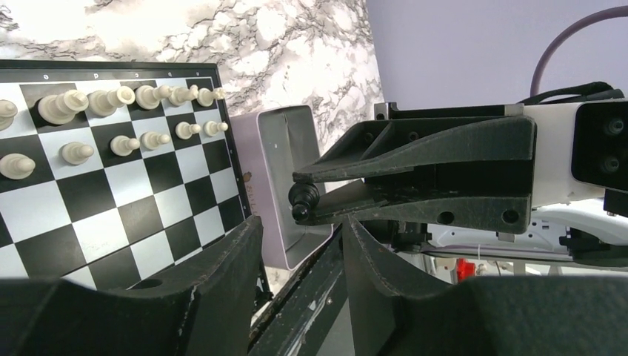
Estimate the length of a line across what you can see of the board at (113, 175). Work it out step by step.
True span ≈ 18.4 cm
Edge pixels: (30, 175), (241, 175)
Span in the image = 241 − 30 = 211 px
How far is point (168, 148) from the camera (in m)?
0.29
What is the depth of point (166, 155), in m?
0.28
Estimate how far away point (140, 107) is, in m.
0.27
